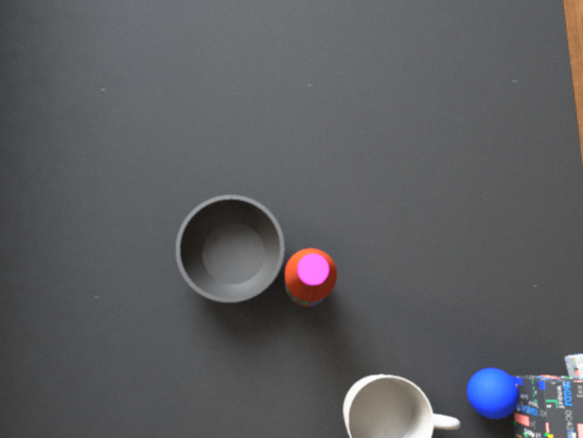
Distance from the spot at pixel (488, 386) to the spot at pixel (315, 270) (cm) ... 25.7 cm
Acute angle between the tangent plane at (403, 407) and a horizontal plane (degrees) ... 0°
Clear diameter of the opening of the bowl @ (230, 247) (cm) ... 11.8 cm
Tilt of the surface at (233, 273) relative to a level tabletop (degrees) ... 0°
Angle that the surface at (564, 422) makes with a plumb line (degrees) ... 90°
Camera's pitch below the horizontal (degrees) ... 78°
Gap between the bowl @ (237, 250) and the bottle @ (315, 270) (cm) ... 0.8 cm
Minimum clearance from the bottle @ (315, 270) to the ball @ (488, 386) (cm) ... 19.6 cm
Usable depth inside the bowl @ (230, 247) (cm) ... 4.5 cm
